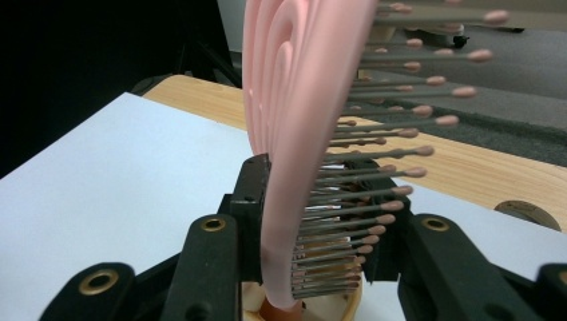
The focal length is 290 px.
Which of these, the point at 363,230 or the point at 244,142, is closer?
the point at 363,230

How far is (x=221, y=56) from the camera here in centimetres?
141.0

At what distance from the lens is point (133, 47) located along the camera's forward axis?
1.30 m

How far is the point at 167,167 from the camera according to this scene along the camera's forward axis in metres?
0.34

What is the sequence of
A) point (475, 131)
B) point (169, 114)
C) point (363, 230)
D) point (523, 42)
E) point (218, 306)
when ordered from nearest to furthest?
point (218, 306)
point (363, 230)
point (169, 114)
point (475, 131)
point (523, 42)

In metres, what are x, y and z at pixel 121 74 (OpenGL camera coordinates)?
(-0.739, 0.400, -1.324)

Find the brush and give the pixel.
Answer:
(294, 100)

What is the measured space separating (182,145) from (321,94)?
13.49 inches

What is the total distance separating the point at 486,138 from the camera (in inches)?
44.41

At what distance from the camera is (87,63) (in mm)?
1160

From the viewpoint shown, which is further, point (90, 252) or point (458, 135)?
point (458, 135)

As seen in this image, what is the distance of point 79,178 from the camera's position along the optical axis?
34.7 cm

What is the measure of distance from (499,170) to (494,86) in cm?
131.8

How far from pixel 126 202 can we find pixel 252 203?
0.939ft

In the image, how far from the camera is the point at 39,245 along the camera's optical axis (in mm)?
289

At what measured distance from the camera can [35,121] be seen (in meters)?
1.07

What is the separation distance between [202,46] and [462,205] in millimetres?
1351

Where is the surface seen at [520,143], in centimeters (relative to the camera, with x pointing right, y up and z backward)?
(90.2, 6.6, -108.7)
